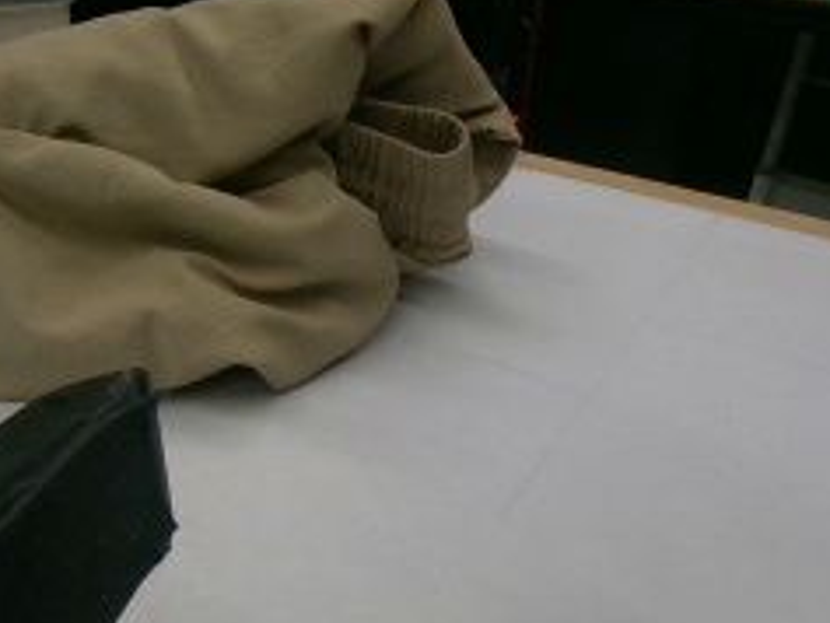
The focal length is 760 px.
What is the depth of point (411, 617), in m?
0.187
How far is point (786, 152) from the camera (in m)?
1.632
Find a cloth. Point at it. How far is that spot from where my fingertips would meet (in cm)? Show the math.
Where the fingertips would meet: at (535, 414), depth ≈ 11.2 cm
Cloth: at (155, 215), depth ≈ 23.3 cm
Forward = object depth − fingertip depth = 23.3 − 11.2 = 12.1 cm
Right of the fingertips ≈ -10.7 cm
Down from the fingertips ≈ -5.4 cm
Total distance = √(forward² + right² + down²) = √(12.1² + (-10.7)² + (-5.4)²) = 17.0 cm
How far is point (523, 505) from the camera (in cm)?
22.6
